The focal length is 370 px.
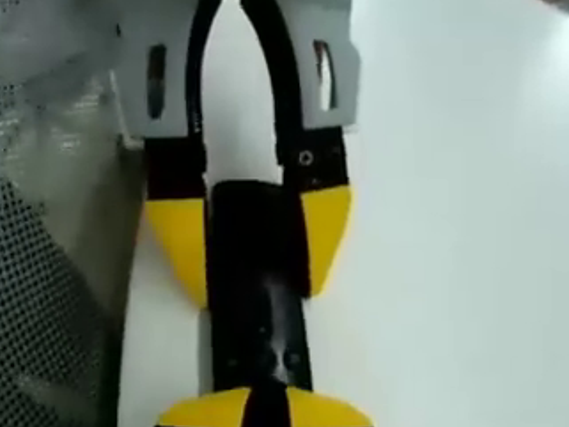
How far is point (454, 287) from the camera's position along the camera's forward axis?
0.18m

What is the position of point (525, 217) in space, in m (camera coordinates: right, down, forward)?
(0.161, 0.003, 0.213)

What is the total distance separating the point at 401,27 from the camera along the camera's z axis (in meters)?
0.33

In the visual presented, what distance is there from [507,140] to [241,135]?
0.20m

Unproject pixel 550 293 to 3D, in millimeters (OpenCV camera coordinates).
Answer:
(162, 49, 183)

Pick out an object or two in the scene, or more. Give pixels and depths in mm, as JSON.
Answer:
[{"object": "remote", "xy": [259, 318], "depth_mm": 134}]

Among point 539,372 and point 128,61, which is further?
point 539,372

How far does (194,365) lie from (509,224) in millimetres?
199

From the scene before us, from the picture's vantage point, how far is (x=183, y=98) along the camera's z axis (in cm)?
11.9

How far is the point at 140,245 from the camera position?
16.7 centimetres

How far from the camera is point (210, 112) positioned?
0.22 meters

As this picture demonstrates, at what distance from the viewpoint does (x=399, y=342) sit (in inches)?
6.22

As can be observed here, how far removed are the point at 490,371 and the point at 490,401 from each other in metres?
0.01

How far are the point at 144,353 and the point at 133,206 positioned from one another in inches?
3.21

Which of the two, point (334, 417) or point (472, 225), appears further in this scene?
point (472, 225)

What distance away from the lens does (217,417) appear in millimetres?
83

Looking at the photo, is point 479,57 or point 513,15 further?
point 513,15

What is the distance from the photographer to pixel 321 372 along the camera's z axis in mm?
147
